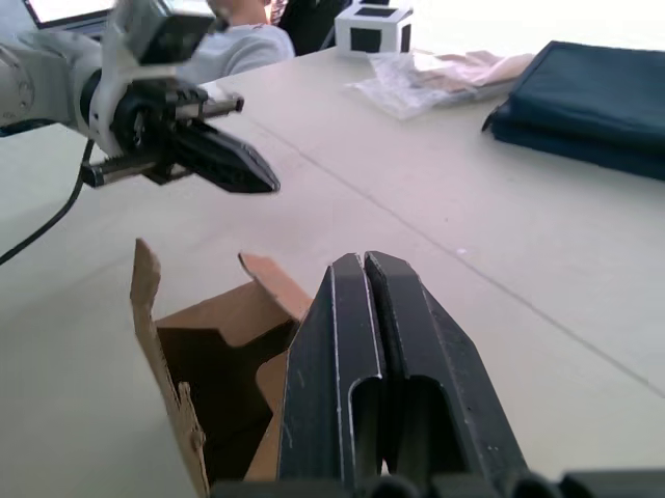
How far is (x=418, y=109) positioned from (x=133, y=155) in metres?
0.373

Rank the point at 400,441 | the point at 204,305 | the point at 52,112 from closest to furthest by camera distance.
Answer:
1. the point at 400,441
2. the point at 204,305
3. the point at 52,112

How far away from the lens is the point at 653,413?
0.212 meters

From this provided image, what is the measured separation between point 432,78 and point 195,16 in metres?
0.394

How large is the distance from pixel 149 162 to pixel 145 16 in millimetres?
79

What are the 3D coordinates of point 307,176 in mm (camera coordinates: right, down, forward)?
(-28, -74, 429)

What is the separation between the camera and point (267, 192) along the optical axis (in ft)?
0.775

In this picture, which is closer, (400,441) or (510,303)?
(400,441)

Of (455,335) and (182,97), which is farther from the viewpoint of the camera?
(182,97)

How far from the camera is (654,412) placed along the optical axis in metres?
0.212

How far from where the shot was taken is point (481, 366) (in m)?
0.063

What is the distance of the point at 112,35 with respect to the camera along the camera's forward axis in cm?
22.1

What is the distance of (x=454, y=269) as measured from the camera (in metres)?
0.312

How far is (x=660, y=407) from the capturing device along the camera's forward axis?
214 millimetres

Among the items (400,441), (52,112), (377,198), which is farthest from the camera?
(377,198)

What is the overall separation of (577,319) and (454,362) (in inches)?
9.67

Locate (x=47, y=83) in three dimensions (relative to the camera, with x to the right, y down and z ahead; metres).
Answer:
(-0.187, -0.107, 0.258)

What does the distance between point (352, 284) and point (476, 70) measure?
56.8 cm

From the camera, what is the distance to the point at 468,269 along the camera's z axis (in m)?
0.311

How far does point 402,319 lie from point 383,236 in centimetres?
28.4

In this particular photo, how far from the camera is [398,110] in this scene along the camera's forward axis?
512 millimetres

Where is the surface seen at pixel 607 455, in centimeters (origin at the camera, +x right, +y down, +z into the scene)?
(13.6, 10.4, 19.7)

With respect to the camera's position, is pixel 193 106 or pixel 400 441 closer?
pixel 400 441
